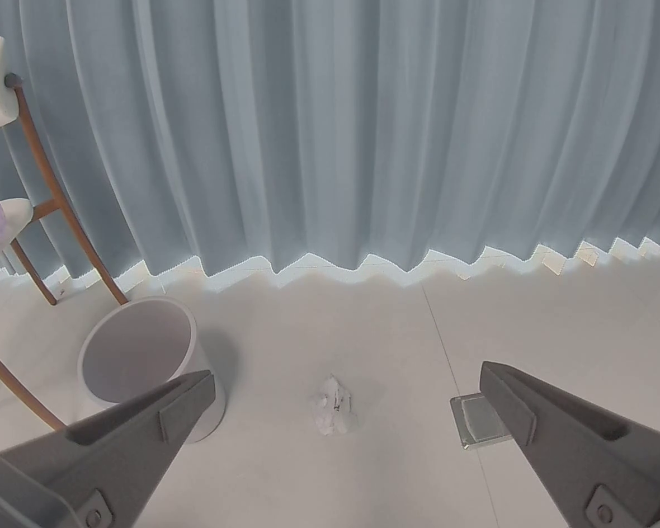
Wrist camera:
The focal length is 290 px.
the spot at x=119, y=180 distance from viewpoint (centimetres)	63.9
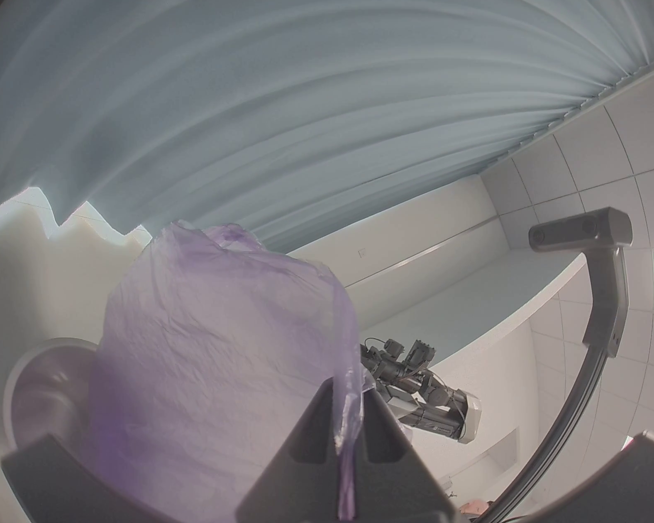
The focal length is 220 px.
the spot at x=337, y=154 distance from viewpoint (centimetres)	68.5
